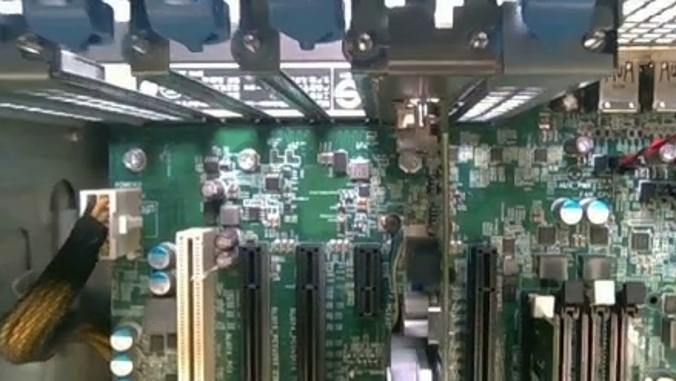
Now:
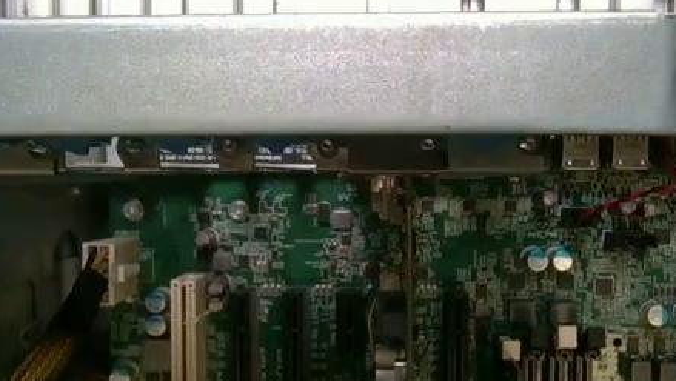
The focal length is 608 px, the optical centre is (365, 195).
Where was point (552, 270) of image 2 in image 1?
[585, 223]
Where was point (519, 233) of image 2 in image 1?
[550, 184]
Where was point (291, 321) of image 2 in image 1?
[306, 278]
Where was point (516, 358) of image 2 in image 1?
[549, 315]
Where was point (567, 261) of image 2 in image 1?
[602, 213]
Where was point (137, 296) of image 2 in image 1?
[140, 252]
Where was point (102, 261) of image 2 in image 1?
[102, 209]
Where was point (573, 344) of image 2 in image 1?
[610, 300]
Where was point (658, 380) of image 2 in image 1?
out of view
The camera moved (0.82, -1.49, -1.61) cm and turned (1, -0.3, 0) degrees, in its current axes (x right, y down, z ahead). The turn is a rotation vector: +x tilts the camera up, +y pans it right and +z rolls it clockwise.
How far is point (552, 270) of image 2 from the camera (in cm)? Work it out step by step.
Same point in image 1: (585, 223)
Lens distortion: small
With the camera's turn undone = (585, 223) rotated by (-1, 0.3, 0) degrees = (589, 234)
Shift in x = 589 - 552 = 37 px
Pixels from centre = 589 - 365 = 224 px
Depth = (focal length · move right - pixels from centre · move ahead) / shift = (608 · 0.82 - 224 · (-1.61)) / 37 = (498.56 - (-360.64)) / 37 = 859.2 / 37 = 23.2 cm
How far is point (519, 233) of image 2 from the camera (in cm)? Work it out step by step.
Same point in image 1: (550, 184)
Lens distortion: small
With the camera's turn undone = (550, 184) rotated by (-1, 0.3, 0) degrees = (553, 195)
Shift in y = 195 - 233 = -38 px
Pixels from centre = 195 - 195 = 0 px
Depth = (focal length · move down - pixels from centre · move ahead) / shift = (608 · (-1.49) - 0 · (-1.61)) / (-38) = (-905.92 - 0) / (-38) = -905.92 / (-38) = 23.8 cm
